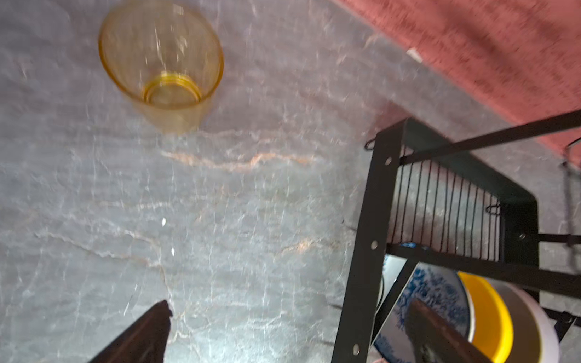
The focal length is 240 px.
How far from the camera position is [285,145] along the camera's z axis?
0.302 metres

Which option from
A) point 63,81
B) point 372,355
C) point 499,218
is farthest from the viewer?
point 499,218

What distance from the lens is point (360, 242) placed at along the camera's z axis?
11.07 inches

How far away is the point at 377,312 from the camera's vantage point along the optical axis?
0.232 metres

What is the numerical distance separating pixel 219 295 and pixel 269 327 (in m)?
0.065

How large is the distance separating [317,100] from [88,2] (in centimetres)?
27.0

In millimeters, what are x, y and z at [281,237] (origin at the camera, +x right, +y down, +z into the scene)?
(-11, 62, 283)

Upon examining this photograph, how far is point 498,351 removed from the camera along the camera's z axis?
22.7 centimetres

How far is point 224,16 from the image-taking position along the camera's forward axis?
29.7 cm

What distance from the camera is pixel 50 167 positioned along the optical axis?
0.211 metres

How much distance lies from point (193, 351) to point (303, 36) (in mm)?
379

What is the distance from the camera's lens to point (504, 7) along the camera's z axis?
1.125 feet

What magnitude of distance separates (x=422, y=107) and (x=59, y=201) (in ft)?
1.624

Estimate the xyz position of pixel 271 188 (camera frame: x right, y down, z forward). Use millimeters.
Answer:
(-22, 8, 287)

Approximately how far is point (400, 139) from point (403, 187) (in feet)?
0.346

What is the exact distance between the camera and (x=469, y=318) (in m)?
0.206

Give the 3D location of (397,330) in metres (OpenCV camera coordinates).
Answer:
(0.124, 0.162, 0.280)

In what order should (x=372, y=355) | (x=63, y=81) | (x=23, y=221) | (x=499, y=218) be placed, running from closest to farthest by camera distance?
(x=23, y=221) → (x=63, y=81) → (x=372, y=355) → (x=499, y=218)

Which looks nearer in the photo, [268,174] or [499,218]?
[268,174]

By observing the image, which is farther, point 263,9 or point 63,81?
point 263,9

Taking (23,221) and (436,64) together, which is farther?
(436,64)

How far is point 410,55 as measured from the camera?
16.53 inches

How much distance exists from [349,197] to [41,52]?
14.11 inches
